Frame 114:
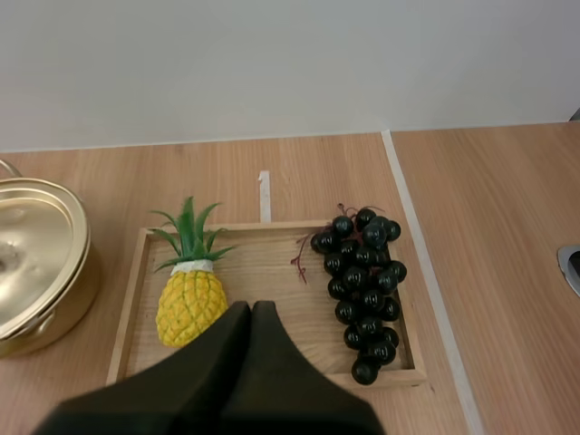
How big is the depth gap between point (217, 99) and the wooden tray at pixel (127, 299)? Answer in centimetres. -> 9.1
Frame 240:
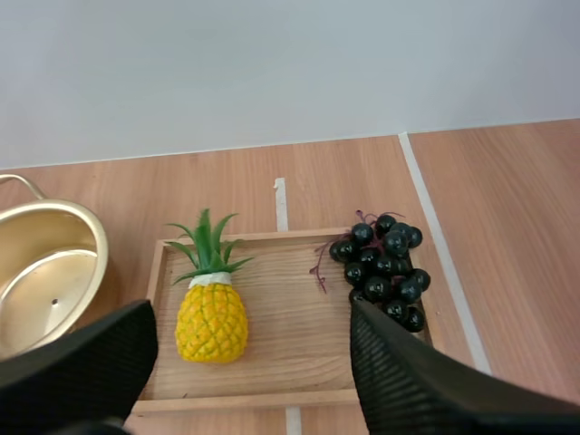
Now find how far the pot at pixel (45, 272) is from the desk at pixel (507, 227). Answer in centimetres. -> 49.6
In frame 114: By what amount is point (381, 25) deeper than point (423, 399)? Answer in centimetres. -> 5.7
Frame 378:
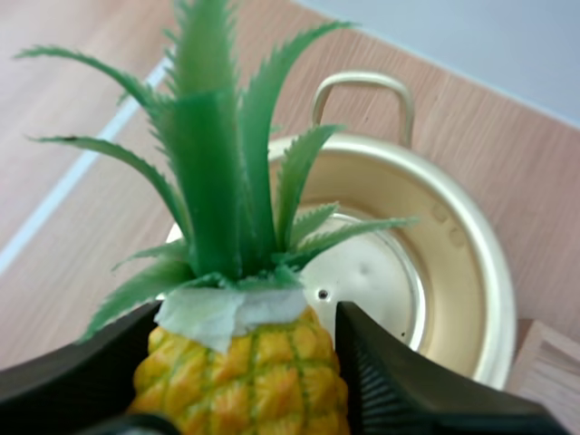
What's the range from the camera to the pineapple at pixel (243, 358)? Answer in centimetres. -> 8.2
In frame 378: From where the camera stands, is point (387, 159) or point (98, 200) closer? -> point (387, 159)
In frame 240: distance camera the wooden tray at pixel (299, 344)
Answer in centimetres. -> 31.5
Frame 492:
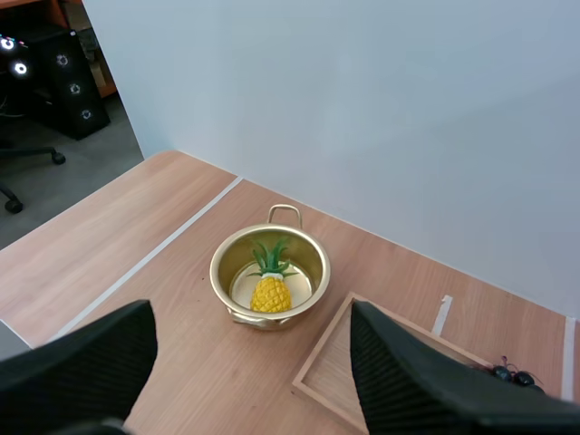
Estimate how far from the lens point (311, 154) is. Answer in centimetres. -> 60.1
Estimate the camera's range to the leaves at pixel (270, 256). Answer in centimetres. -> 53.2
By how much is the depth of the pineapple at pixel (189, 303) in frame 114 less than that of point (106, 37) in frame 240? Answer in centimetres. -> 5.5
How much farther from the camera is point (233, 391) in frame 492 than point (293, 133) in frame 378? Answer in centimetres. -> 17.1
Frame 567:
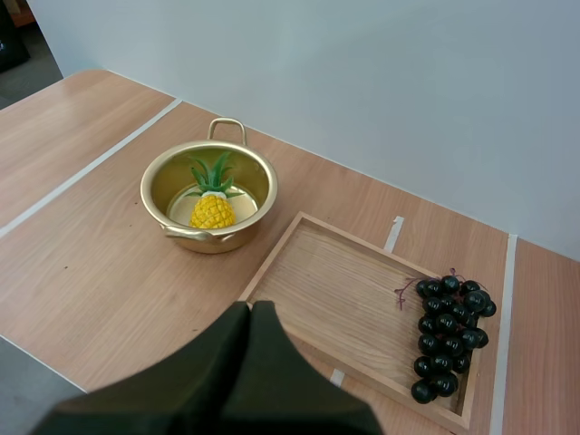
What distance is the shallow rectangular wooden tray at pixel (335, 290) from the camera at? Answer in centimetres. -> 43.3
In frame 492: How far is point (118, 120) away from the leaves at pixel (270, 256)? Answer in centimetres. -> 228.2
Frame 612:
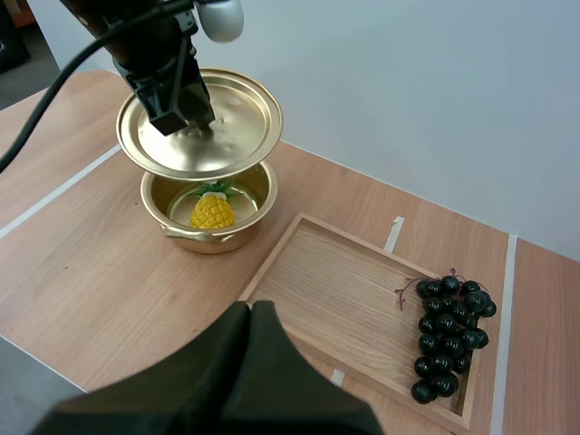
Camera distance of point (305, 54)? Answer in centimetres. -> 48.8
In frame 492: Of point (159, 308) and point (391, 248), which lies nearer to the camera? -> point (159, 308)
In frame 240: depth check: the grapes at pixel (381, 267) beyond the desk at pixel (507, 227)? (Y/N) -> N
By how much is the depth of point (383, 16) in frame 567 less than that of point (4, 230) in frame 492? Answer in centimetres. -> 124.2
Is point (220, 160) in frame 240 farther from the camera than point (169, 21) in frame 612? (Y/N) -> Y
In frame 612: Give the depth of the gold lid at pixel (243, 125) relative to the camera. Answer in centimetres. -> 39.0
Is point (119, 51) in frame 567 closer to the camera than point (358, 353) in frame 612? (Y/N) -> N
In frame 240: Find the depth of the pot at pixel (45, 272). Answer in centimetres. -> 37.4
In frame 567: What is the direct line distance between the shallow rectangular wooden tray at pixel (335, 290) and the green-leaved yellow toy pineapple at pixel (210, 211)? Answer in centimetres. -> 18.1
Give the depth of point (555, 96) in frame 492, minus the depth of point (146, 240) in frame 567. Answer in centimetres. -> -9.6
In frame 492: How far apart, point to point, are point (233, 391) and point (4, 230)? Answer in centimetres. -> 177.5
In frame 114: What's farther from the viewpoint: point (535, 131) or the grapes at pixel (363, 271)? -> point (535, 131)
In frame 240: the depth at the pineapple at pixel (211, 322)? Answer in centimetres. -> 27.4
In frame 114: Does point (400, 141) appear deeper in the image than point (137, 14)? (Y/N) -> Y
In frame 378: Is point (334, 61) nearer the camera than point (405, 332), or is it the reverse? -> point (405, 332)
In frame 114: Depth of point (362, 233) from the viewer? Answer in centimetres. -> 31.7
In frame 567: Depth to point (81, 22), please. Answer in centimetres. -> 64.2
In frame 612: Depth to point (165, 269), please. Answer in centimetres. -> 43.7
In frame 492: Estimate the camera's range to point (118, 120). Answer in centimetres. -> 236.6
